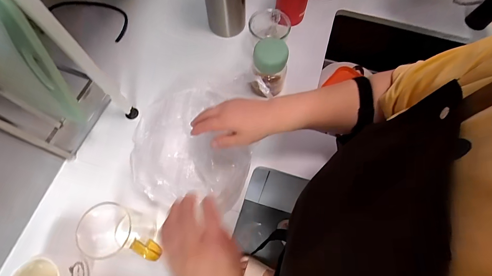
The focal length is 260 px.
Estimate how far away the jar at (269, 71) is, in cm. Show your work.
Edges: (273, 37), (265, 96)
Physical size ≈ 12.5 cm
Size in pixels = √((273 − 265)² + (96 − 37)²) = 60 px
Distance = focal length × physical size / size in pixels = 260 × 12.5 / 60 = 54.2 cm
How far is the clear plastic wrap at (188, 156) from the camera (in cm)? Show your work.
Edges: (221, 95), (221, 213)
Physical size ≈ 23.3 cm
Size in pixels = 213 − 95 = 118 px
Distance = focal length × physical size / size in pixels = 260 × 23.3 / 118 = 51.3 cm
